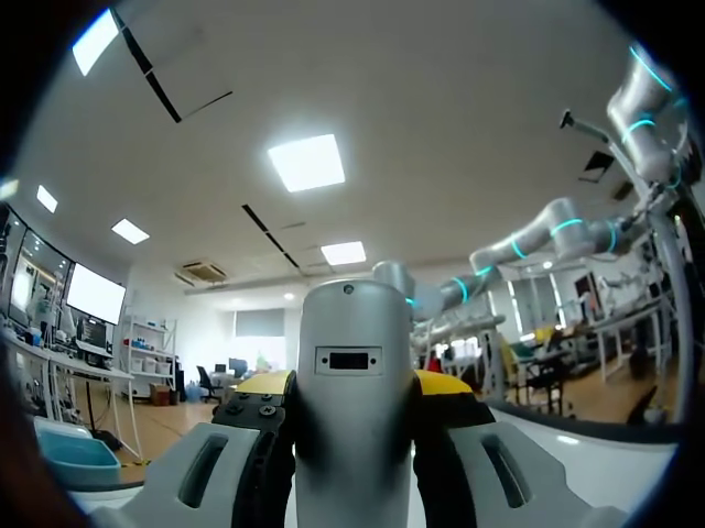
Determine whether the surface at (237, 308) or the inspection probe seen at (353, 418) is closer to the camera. the inspection probe seen at (353, 418)
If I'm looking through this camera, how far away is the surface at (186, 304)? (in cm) 422 centimetres
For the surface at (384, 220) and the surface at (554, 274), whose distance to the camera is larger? the surface at (554, 274)
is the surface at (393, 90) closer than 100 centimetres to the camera no
